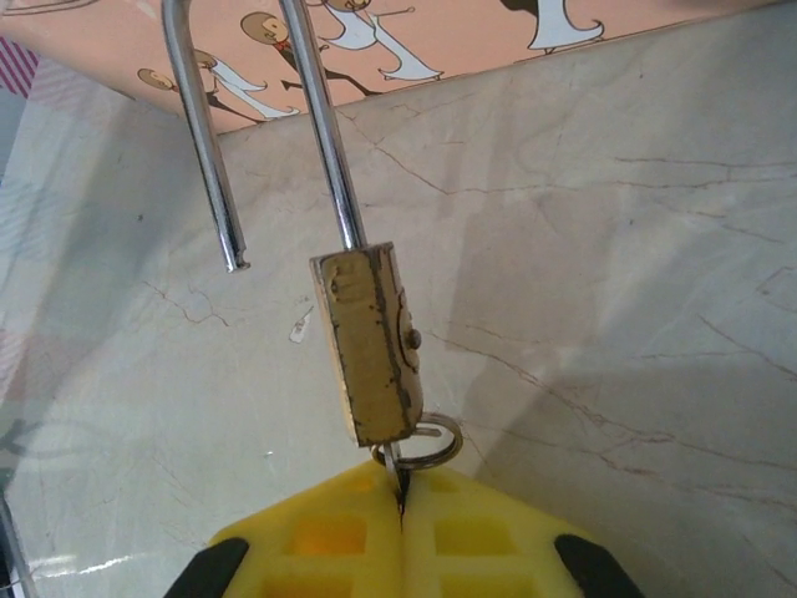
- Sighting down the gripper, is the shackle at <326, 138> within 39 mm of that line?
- nope
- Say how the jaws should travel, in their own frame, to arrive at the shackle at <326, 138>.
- Measured from the fingertips in the gripper frame, the shackle at <326, 138> lies 12 mm left, 62 mm up and 10 mm forward.
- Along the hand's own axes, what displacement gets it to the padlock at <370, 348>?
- To get to the padlock at <370, 348>: 4 mm left, 38 mm up and 12 mm back.
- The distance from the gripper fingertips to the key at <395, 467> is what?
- approx 15 mm
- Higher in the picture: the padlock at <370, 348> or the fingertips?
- The padlock at <370, 348> is higher in the picture.
